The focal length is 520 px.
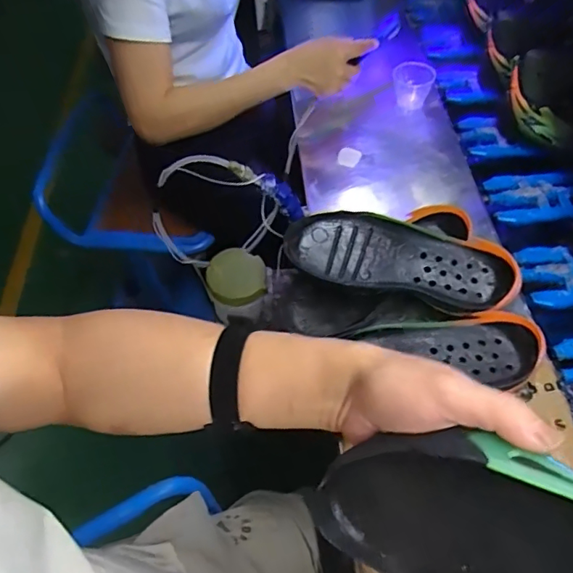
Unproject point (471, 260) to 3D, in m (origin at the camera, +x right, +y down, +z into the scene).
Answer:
(0.207, -0.030, 0.584)

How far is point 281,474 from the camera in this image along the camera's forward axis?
26.31 inches

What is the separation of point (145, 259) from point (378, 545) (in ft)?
2.782

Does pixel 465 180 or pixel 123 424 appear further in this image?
pixel 465 180

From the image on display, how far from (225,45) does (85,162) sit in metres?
0.715

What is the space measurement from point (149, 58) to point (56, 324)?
482mm

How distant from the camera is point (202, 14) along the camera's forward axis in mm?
791

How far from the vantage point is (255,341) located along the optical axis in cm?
35.9

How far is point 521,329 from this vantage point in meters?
0.552

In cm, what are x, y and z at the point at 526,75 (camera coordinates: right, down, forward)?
(35.6, -31.3, 77.6)

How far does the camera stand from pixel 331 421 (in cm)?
34.2

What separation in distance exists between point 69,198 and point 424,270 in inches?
47.98

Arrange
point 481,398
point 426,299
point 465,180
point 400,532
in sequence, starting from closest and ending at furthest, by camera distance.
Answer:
1. point 481,398
2. point 400,532
3. point 426,299
4. point 465,180

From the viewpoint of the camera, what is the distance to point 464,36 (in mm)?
1003

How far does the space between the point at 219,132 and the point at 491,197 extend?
419 mm

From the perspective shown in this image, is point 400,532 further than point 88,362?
No

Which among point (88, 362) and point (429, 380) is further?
point (88, 362)

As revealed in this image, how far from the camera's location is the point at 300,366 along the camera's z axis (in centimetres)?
34.3

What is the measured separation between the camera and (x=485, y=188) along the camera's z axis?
0.787 meters

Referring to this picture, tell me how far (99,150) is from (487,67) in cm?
102.1

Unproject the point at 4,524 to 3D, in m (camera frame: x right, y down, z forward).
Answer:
(-0.137, 0.116, 0.254)

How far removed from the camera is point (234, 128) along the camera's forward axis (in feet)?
2.616

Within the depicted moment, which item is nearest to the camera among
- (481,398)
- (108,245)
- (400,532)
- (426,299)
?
(481,398)
